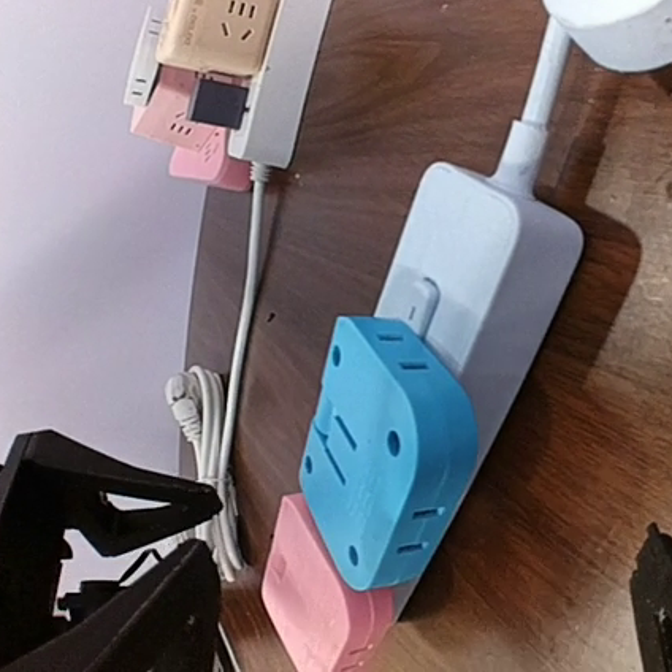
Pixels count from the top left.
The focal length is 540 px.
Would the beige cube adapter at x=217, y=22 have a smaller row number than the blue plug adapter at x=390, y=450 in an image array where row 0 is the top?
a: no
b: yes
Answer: b: yes
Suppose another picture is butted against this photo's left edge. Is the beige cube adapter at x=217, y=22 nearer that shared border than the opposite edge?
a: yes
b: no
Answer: a: yes
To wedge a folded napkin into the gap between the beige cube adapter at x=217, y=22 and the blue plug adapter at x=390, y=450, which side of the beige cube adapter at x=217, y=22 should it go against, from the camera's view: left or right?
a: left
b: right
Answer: b: right
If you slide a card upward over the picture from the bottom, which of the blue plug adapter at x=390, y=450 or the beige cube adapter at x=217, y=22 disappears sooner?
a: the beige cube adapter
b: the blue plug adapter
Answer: b: the blue plug adapter
